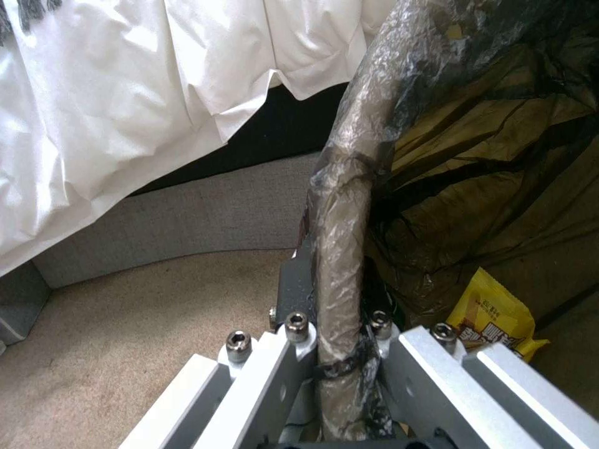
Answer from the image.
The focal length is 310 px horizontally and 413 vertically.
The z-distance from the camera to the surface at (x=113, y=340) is 0.590 m.
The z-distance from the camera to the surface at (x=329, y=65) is 0.426 m.
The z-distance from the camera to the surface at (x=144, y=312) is 0.626 m.
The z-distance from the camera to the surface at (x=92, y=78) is 0.411 m.
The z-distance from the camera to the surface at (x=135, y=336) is 0.586 m.
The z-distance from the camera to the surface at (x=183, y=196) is 0.648 m.
